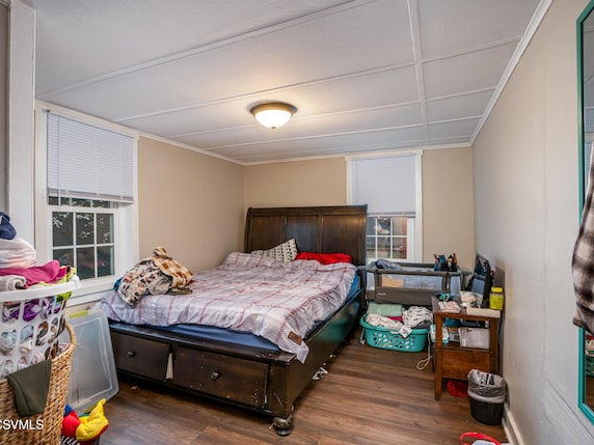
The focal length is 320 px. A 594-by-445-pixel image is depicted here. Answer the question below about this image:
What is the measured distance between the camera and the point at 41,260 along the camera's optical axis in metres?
2.52

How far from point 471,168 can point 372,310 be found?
7.16 ft

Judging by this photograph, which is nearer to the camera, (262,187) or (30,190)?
(30,190)

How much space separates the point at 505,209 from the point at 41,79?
3.41m

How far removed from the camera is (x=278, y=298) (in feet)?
8.73

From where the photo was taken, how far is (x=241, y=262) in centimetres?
447

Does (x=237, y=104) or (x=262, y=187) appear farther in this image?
(x=262, y=187)

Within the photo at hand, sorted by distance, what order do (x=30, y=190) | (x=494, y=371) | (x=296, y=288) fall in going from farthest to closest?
(x=296, y=288), (x=494, y=371), (x=30, y=190)

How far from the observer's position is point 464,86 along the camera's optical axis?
2441 millimetres

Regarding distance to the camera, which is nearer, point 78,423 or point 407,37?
point 78,423

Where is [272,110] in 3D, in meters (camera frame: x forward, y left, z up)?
(2.67, 0.21, 0.93)

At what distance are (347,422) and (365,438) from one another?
0.18 m

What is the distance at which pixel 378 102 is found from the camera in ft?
8.93

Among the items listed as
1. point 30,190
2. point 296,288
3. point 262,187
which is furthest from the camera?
point 262,187

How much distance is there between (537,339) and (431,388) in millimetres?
1288

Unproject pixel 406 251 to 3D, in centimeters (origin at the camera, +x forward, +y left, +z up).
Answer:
(453, -151, -40)

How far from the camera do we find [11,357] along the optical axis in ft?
2.83

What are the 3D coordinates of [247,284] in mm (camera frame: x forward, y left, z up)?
(3261, 508, -635)

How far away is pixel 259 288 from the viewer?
3050mm

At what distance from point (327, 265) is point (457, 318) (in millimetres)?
1854

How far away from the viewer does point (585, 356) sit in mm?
1154

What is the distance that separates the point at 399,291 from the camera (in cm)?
372

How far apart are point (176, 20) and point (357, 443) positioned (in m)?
2.58
